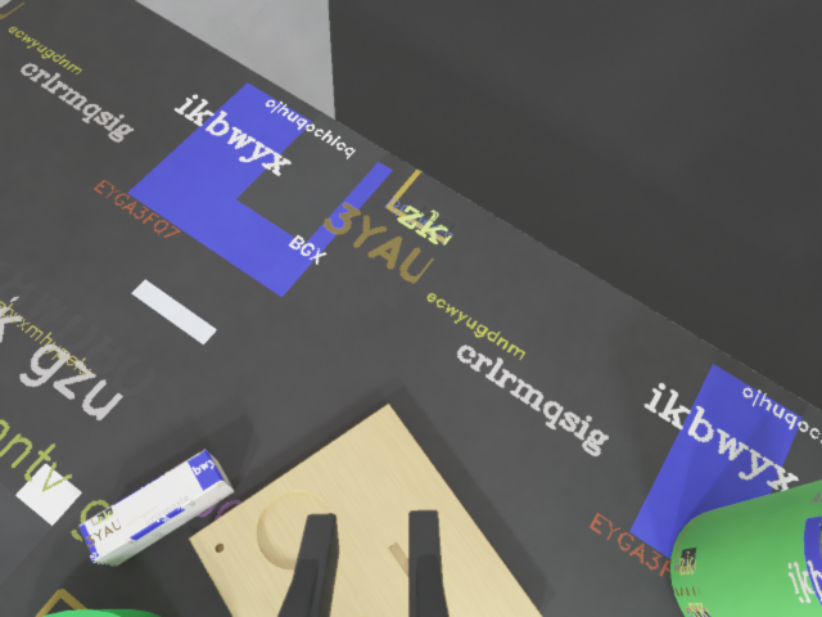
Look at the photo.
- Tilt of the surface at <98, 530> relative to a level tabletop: 0°
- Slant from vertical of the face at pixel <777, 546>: 0°
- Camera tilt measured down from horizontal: 65°
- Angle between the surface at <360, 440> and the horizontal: 0°
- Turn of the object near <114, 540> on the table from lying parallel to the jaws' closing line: 32°
